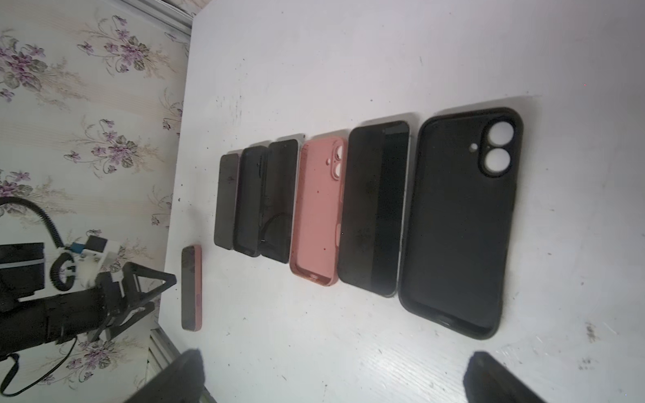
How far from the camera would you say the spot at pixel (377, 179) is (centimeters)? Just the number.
25.6
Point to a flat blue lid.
Flat blue lid not found.
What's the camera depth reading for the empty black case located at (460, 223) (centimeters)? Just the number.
20.4
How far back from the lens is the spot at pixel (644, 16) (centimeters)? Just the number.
14.9
